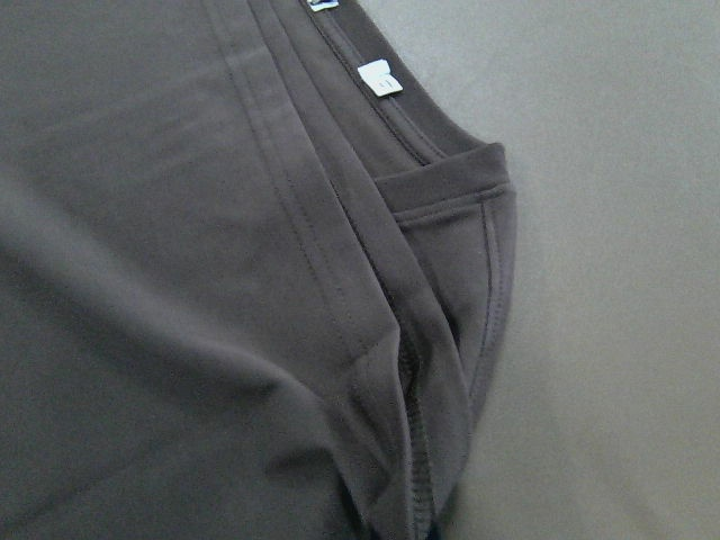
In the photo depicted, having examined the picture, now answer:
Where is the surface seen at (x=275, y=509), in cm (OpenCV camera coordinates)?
(-2.7, 7.5, 16.3)

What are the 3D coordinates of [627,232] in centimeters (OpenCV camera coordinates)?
(10.1, -1.4, 19.8)

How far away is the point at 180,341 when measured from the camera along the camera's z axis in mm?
182

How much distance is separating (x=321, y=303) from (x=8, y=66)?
0.631 ft

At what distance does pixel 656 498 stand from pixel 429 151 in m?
0.14

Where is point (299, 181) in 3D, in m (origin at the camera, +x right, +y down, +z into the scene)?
(-0.025, -0.035, 0.208)

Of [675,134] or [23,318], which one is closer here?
[23,318]

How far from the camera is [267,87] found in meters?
0.23

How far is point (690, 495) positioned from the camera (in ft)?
0.54

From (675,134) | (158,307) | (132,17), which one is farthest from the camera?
(132,17)

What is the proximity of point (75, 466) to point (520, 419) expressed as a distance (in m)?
0.15

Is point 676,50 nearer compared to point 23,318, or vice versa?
point 23,318

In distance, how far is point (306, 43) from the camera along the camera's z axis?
0.24m

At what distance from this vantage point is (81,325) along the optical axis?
18.8 centimetres

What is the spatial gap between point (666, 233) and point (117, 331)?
206 millimetres

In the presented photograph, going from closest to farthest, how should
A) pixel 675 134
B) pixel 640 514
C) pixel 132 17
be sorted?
pixel 640 514 < pixel 675 134 < pixel 132 17

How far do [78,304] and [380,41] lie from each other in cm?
16.9

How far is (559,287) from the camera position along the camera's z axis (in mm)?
191

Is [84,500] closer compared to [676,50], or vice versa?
[84,500]

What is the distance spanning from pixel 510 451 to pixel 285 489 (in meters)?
0.07

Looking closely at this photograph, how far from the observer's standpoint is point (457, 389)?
0.17m

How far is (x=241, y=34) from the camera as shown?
0.796ft

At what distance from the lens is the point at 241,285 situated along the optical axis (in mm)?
195
